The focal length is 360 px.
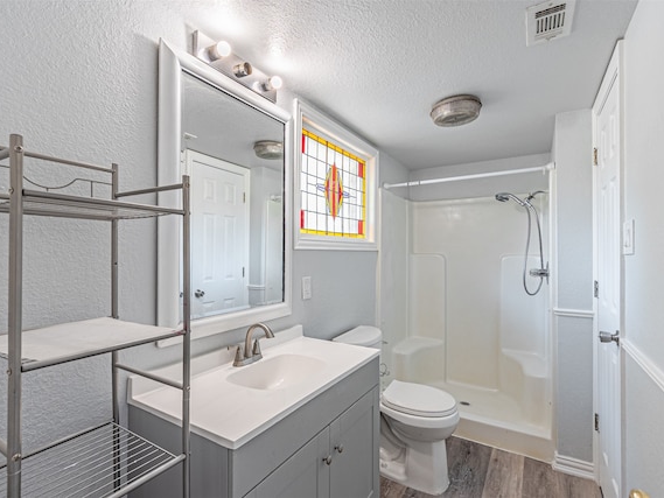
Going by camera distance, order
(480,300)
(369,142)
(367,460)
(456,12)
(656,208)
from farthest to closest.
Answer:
(480,300) → (369,142) → (367,460) → (456,12) → (656,208)

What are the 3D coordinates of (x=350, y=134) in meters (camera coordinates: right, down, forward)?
(0.12, -0.75, 2.35)

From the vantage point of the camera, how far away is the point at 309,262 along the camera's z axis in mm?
2009

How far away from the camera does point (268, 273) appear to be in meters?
1.73

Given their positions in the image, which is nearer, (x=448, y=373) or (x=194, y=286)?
(x=194, y=286)

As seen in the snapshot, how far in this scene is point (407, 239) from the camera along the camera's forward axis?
3504 mm

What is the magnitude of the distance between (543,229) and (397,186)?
1284 millimetres

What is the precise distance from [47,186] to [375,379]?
1.43 meters

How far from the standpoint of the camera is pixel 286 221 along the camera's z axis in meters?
1.81

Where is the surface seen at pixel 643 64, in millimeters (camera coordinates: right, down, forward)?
(1021, -605, 1205)

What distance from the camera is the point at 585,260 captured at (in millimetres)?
2113

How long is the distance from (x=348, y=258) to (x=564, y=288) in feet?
4.26

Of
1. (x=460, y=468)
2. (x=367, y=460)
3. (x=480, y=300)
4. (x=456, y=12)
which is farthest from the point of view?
(x=480, y=300)

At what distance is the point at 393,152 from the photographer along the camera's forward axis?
2.99 meters

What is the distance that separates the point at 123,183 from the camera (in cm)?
113

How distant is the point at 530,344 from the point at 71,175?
3325 mm

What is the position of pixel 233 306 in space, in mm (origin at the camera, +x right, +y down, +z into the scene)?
(-426, 248, 1528)

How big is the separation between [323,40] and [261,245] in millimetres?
912

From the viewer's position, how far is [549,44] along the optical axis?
4.84 feet

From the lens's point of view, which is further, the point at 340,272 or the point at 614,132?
the point at 340,272

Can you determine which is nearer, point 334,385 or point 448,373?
point 334,385

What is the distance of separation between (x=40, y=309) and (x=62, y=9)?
0.83m

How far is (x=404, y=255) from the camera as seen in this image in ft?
11.2
